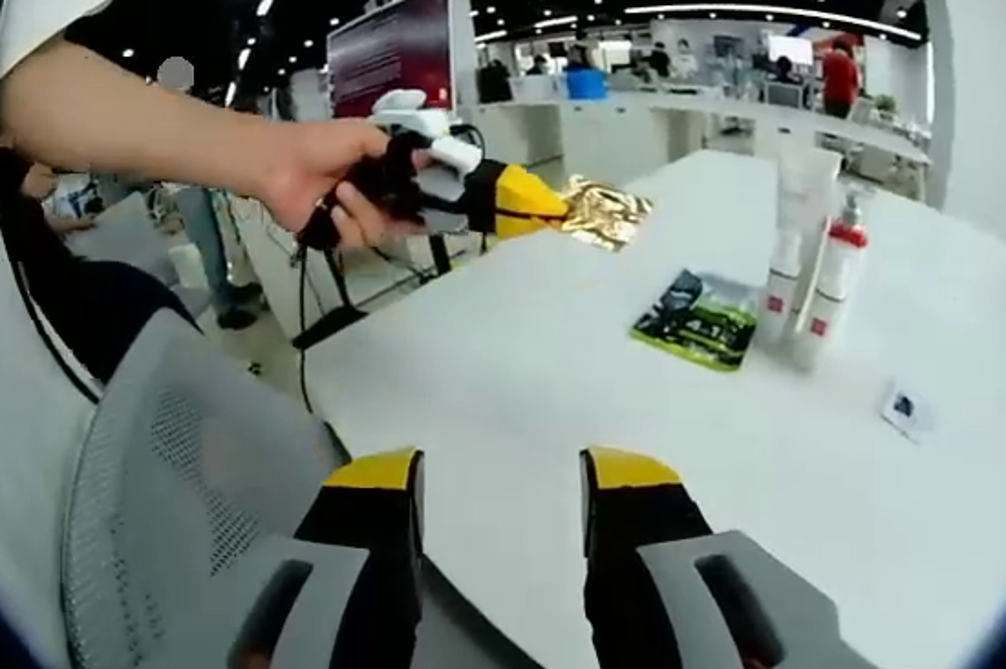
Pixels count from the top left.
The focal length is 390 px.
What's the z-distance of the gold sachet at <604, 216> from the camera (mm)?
241

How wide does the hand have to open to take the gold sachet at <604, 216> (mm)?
47

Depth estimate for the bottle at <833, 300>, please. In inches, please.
8.7

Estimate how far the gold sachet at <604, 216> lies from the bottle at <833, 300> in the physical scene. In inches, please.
8.0

